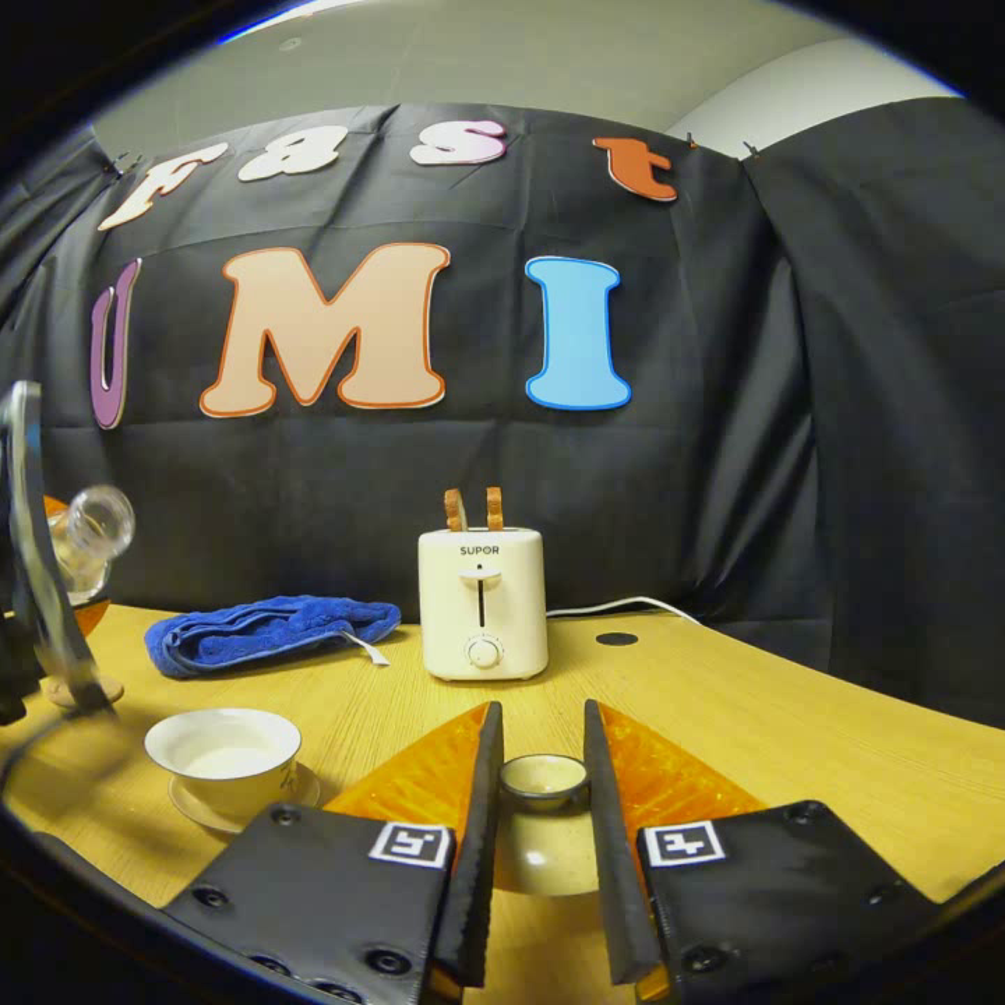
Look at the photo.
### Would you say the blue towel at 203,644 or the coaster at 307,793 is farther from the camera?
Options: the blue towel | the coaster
the blue towel

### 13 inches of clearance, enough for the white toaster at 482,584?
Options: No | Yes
Yes

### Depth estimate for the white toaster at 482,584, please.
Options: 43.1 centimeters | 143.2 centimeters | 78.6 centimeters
43.1 centimeters

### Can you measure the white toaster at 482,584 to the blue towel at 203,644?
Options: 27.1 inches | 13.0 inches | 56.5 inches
13.0 inches

